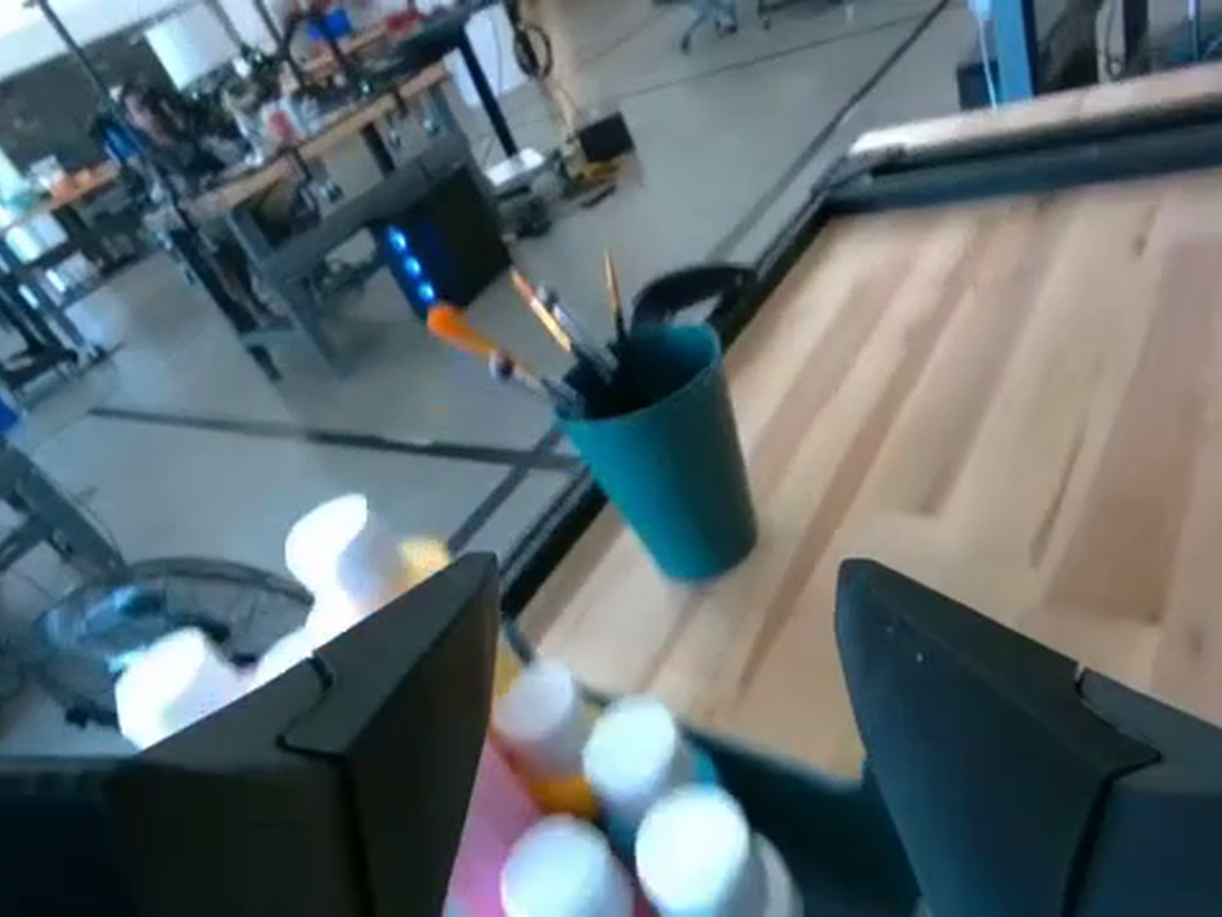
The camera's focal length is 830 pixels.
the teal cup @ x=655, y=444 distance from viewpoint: 0.346 m.
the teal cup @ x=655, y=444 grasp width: 0.067 m.
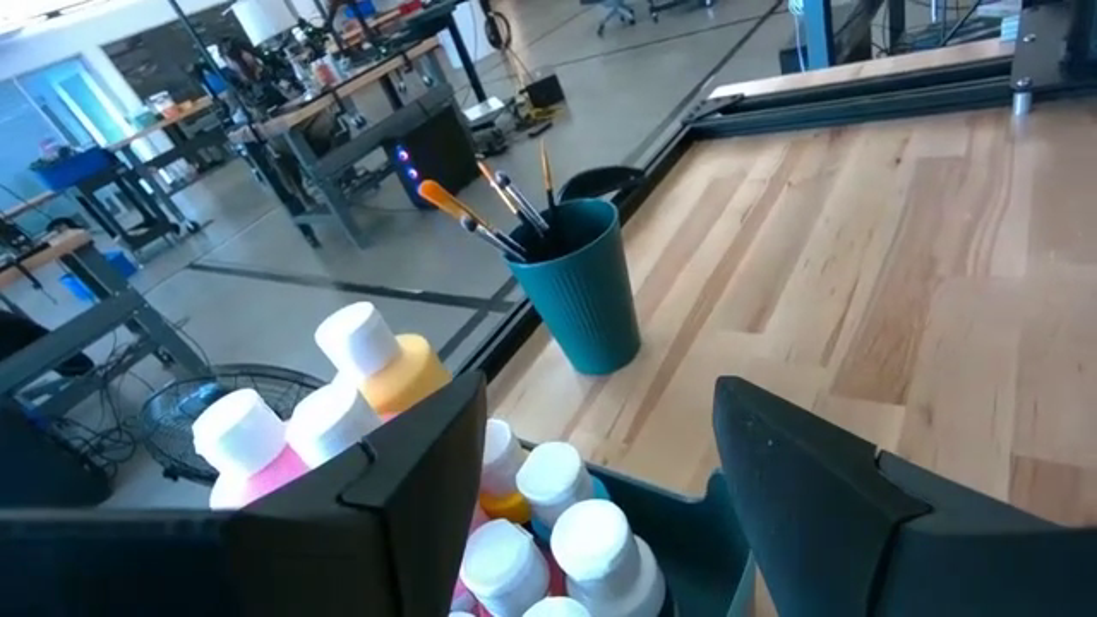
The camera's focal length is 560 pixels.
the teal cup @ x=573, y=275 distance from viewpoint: 0.341 m.
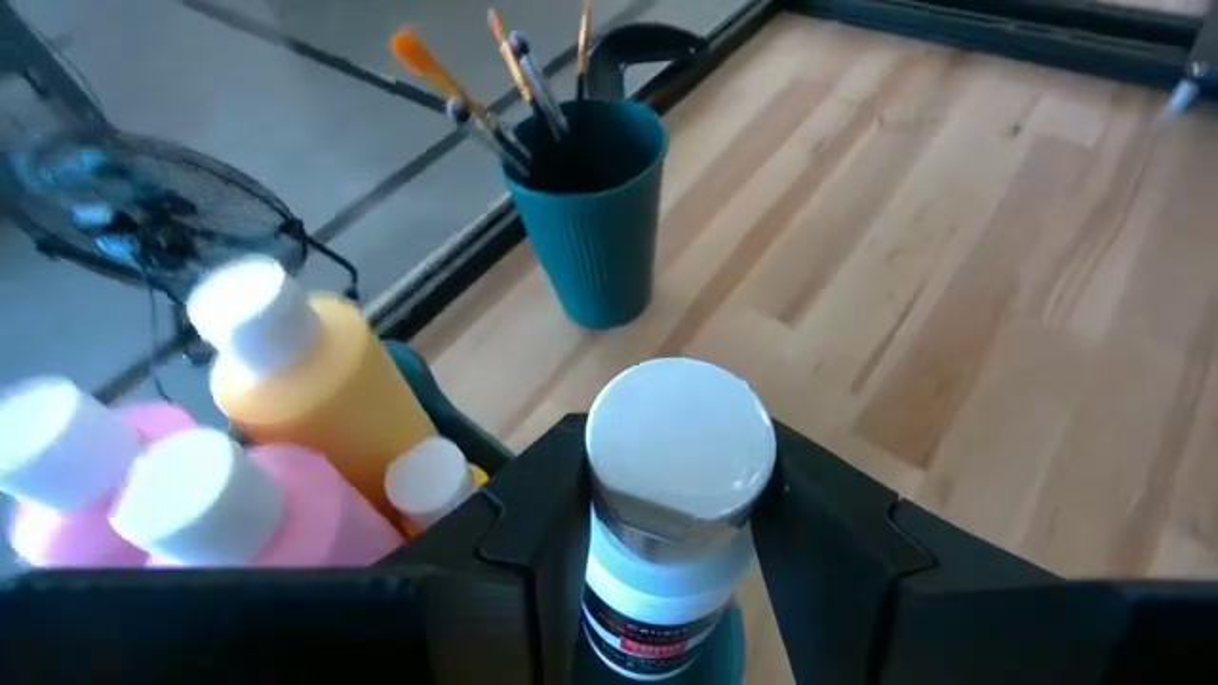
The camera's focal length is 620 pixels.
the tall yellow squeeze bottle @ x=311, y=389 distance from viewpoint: 0.178 m.
